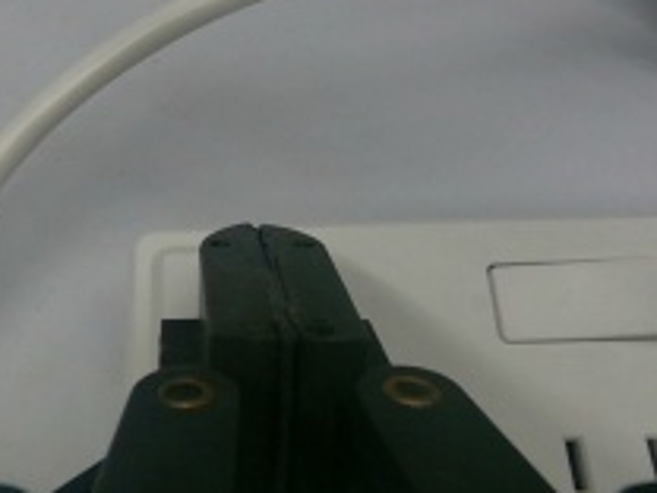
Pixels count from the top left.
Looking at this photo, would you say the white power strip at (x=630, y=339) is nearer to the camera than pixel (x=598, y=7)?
Yep.

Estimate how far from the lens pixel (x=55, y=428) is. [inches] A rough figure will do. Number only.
5

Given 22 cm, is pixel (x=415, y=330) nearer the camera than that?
Yep.

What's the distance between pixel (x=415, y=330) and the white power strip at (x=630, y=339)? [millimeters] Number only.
35

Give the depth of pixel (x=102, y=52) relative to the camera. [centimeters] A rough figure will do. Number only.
13

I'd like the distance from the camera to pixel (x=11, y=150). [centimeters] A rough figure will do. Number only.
12

